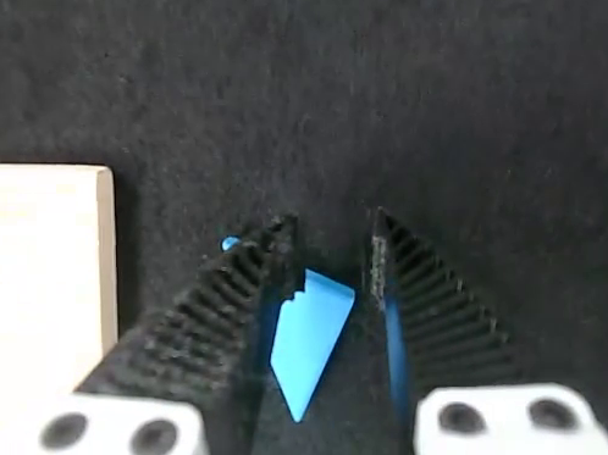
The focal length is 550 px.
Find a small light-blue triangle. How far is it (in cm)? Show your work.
Location: (305, 338)
Edges: (279, 388), (330, 278)
Apparent size = sqrt((330 - 279)**2 + (388 - 278)**2) = 121 px
True size ~ 2.9 cm
Distance = focal length * true size / apparent size = 550 * 2.9 / 121 = 13.2 cm
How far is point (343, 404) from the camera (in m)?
0.143
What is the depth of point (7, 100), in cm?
14.0
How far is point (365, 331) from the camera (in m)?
0.141
